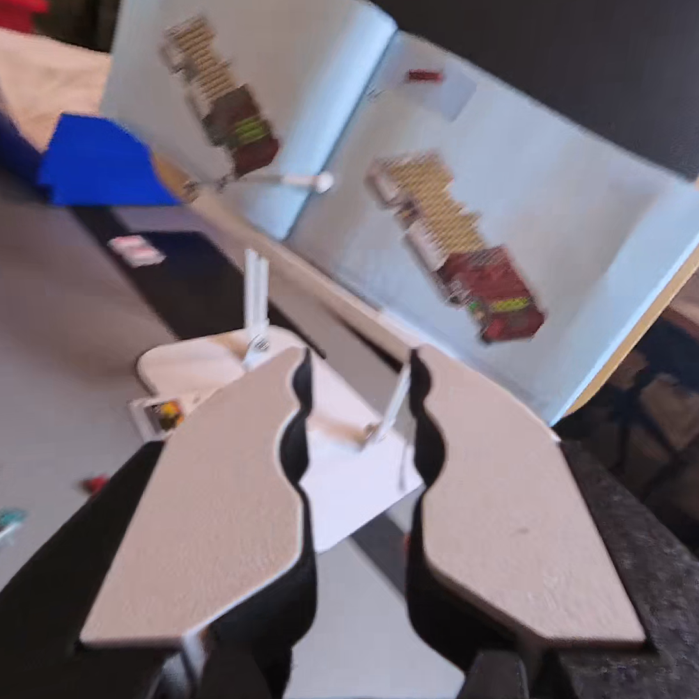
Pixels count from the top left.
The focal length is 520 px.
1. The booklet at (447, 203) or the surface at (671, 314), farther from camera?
The surface at (671, 314).
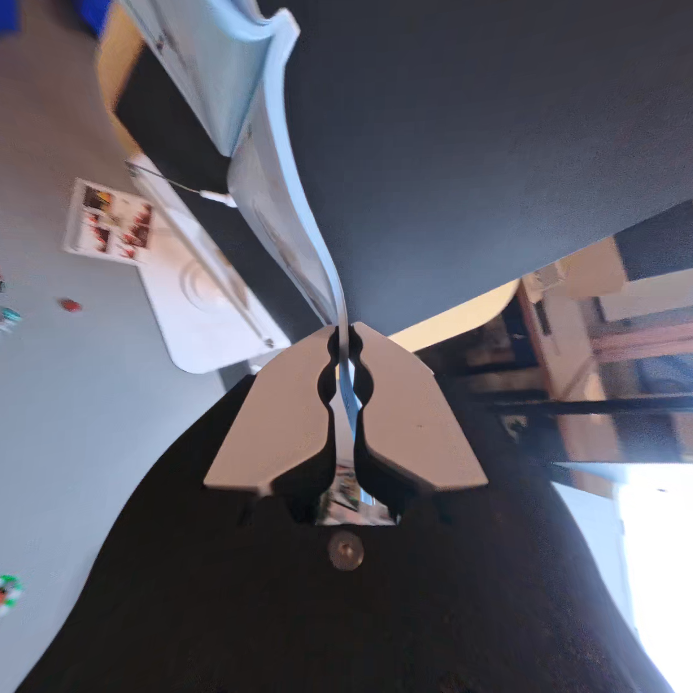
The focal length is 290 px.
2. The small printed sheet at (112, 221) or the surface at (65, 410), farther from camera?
The small printed sheet at (112, 221).
